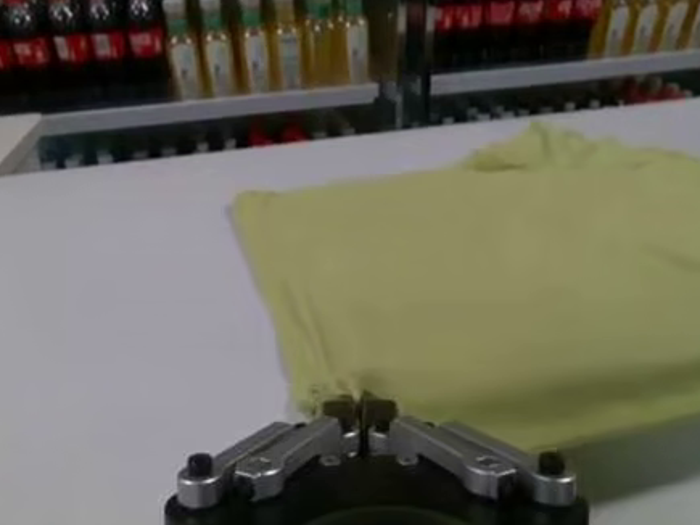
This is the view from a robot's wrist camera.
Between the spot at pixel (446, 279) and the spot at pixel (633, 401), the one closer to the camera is the spot at pixel (633, 401).
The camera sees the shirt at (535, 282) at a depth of 37.7 centimeters.
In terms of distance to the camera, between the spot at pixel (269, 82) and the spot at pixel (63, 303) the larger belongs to the spot at pixel (269, 82).
